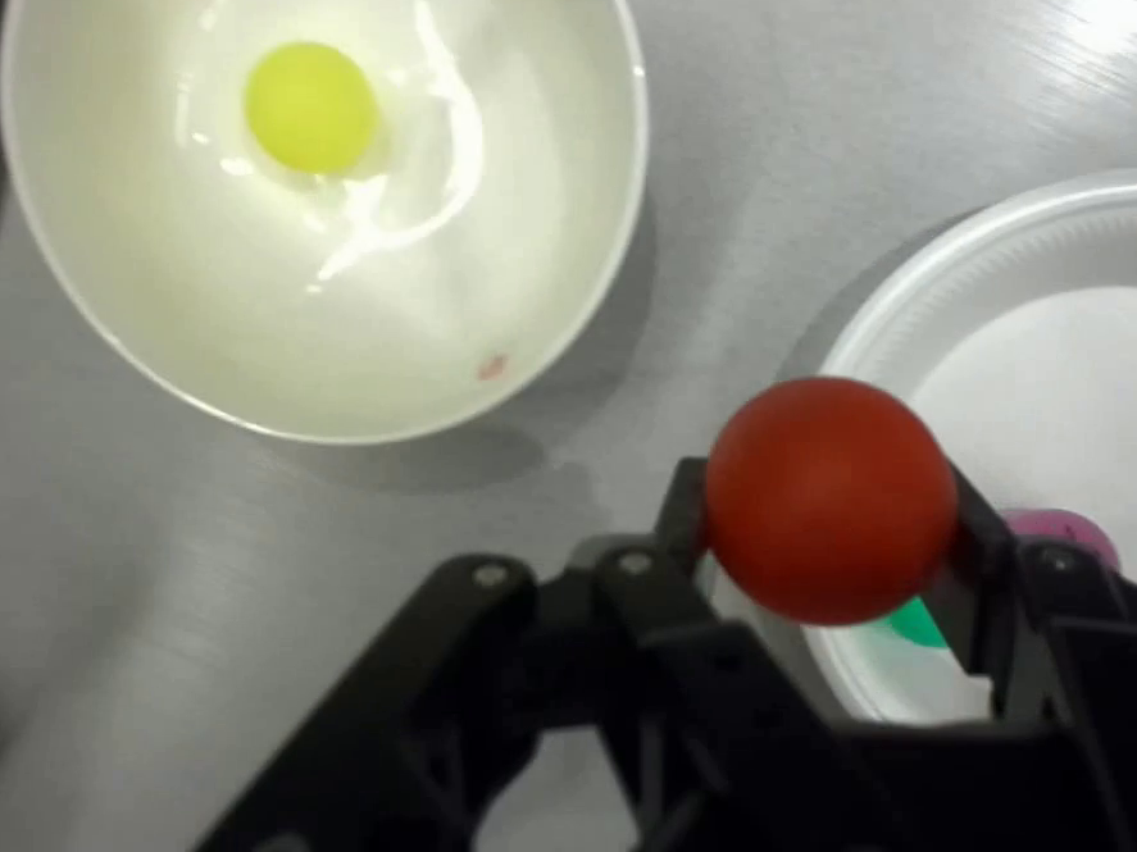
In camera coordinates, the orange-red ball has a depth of 140 millimetres.
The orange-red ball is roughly 38 millimetres across.
